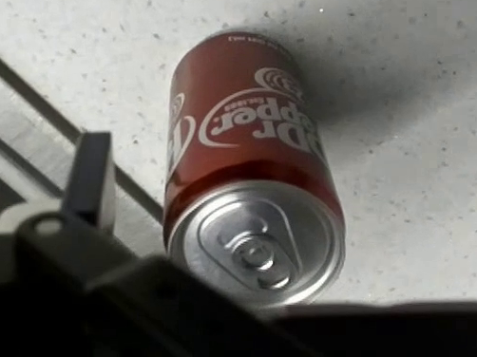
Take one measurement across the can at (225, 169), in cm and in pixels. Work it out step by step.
True span: about 5.2 cm
Endpoints: (167, 169), (328, 169)
Span in the image = 328 - 167 = 161 px
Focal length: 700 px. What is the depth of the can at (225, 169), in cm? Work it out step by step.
Distance from the camera = focal length * true span / span in the image = 700 * 5.2 / 161 = 22.6 cm
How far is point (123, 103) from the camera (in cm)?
31.1
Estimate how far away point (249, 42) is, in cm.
28.2
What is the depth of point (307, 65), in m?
0.298
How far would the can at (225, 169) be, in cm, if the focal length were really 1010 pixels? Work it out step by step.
Distance from the camera = focal length * true span / span in the image = 1010 * 5.2 / 161 = 32.6 cm
